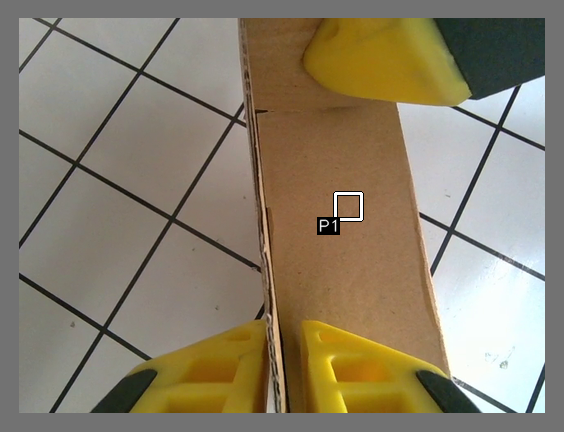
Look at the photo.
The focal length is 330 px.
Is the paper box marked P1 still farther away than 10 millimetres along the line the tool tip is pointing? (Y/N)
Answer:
Y.
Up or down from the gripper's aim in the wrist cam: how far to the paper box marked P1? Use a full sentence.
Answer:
The gripper's vertical error to the paper box marked P1, expressed in its own frame, is 29 millimetres up.
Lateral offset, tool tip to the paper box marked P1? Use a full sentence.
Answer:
The left/right displacement of the paper box marked P1 relative to the tool tip is 20 millimetres right.
